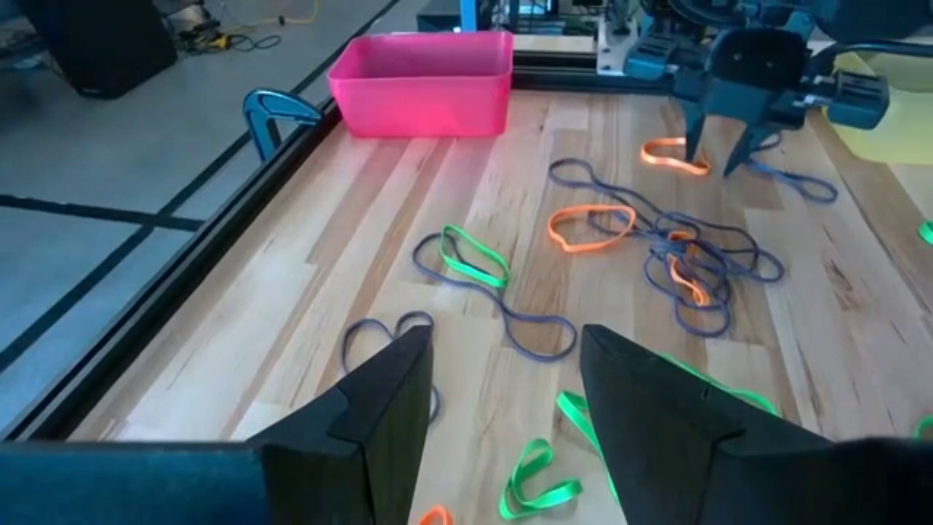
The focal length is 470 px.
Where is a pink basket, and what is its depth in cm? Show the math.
Location: (419, 85)
Endpoints: (331, 87), (511, 83)
Size in the image = √((511 - 331)² + (87 - 83)²) = 180 px
True size ≈ 17.5 cm
Distance = focal length × true size / size in the image = 470 × 17.5 / 180 = 45.7 cm
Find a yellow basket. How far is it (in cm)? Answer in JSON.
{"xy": [895, 143], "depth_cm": 40.3}
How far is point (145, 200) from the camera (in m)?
2.001
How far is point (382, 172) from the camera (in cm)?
45.4
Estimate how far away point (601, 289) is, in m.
0.331
